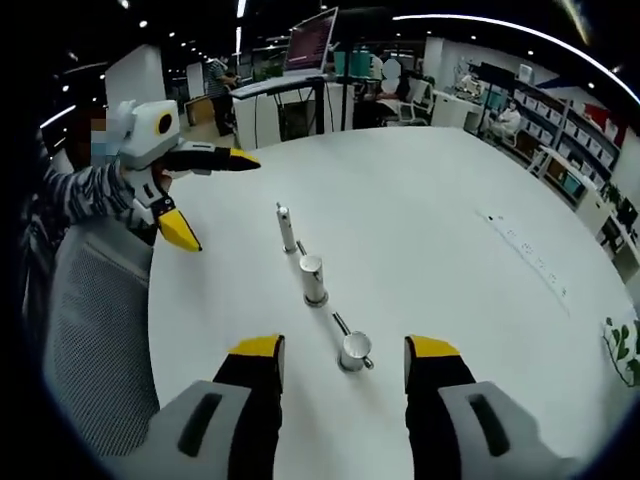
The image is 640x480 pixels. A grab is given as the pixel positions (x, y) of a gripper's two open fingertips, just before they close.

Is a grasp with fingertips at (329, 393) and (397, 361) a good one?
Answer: No

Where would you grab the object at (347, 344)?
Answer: [[330, 365], [378, 350]]

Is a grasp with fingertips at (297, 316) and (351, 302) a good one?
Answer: No

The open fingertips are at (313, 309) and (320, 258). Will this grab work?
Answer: Yes

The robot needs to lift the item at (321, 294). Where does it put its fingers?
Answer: [[303, 306], [326, 261]]

